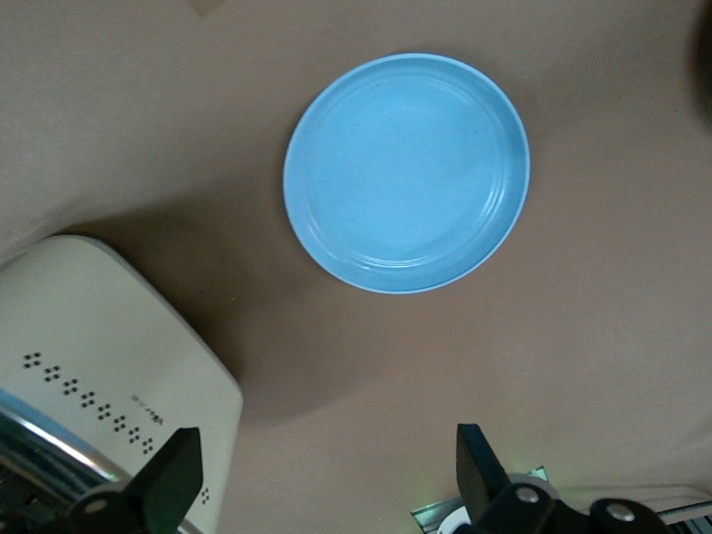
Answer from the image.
### How far should the end effector advance along its axis to be level with the blue plate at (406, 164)? Report lengths in m.
0.201

### Whether the blue plate is to the gripper's right.
yes

### To line the tool tip up with the blue plate, do you move up or down in the image?
up

